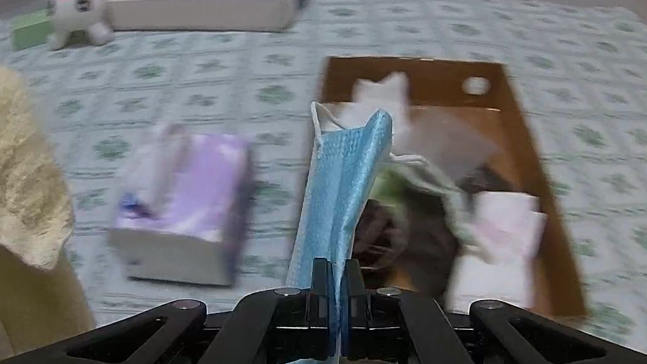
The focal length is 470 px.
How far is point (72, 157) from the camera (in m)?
0.51
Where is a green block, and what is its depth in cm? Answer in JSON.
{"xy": [32, 27], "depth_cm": 72.4}
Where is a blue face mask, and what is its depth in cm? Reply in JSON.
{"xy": [347, 159], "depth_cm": 17.3}
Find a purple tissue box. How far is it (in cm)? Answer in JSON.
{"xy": [195, 241], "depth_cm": 34.0}
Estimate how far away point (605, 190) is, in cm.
47.5
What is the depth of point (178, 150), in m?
0.37
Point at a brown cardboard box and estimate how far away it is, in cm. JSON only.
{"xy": [436, 84], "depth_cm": 55.3}
